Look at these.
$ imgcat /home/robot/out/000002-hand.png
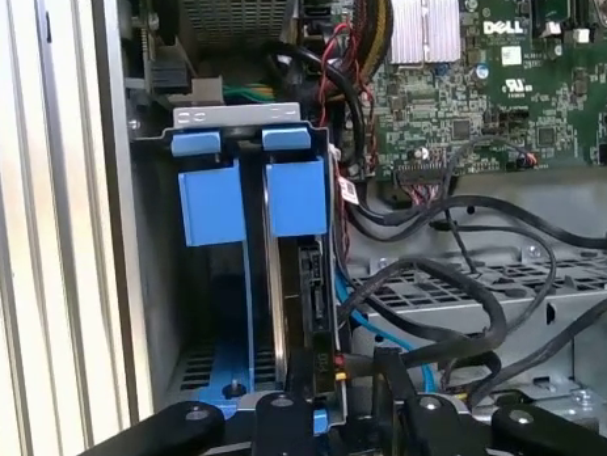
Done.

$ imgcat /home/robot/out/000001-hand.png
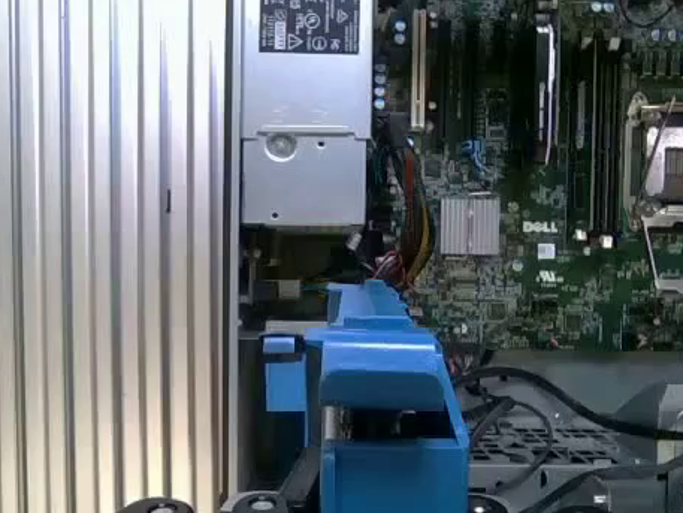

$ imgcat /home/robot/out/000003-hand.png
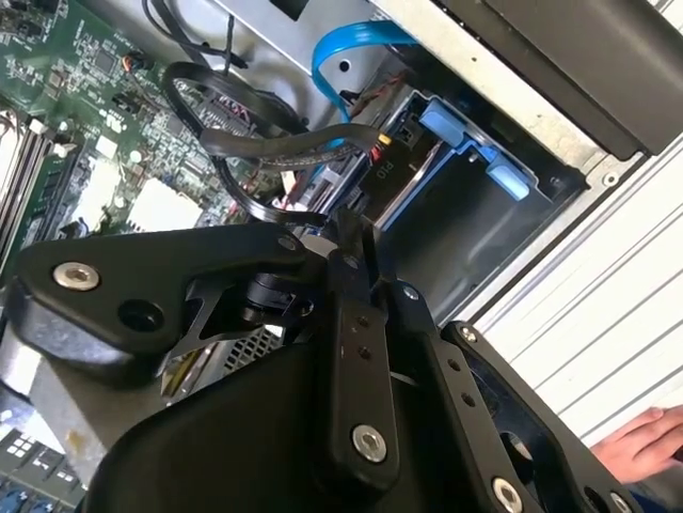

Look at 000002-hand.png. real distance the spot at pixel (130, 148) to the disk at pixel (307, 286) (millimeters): 78
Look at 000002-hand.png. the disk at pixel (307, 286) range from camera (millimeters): 192
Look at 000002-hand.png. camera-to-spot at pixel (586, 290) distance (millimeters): 267
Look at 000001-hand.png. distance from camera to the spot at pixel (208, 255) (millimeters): 468
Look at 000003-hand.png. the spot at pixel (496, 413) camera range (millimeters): 105
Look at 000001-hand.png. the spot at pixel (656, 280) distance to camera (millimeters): 438
